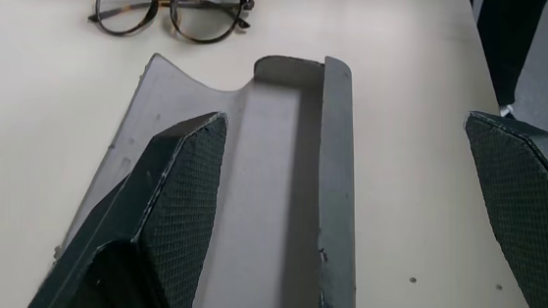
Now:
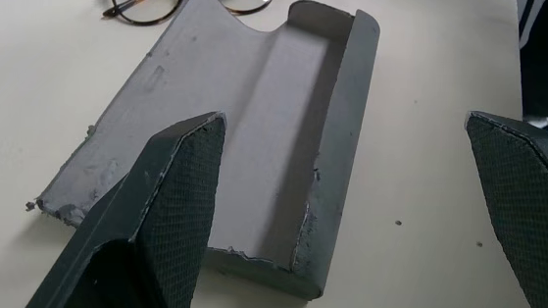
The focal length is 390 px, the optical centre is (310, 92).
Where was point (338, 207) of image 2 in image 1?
[351, 283]
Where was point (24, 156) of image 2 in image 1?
out of view
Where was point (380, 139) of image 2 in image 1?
[376, 192]
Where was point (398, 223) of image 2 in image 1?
[413, 280]
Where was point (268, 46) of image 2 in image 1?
[238, 109]
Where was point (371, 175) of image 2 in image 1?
[374, 234]
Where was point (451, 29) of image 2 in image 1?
[419, 57]
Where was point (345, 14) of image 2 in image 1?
[314, 63]
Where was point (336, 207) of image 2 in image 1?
[349, 284]
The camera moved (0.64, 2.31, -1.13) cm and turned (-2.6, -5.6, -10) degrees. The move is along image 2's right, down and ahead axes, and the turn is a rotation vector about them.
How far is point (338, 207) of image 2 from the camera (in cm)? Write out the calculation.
In image 1: (351, 283)
Lens distortion: small
Corrected for the turn = (351, 283) rotated by (2.6, 5.6, 10) degrees = (356, 271)
Disparity in y = 271 - 207 = 64 px
Pixels from centre = 271 - 92 = 179 px
Depth = (focal length * move down - pixels from centre * move ahead) / disparity = (390 * 2.31 - 179 * (-1.13)) / 64 = (900.9 - (-202.27)) / 64 = 1103.17 / 64 = 17.2 cm
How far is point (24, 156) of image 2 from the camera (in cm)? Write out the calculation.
In image 1: out of view, so can't triangulate
Estimated depth ≈ 19.2 cm
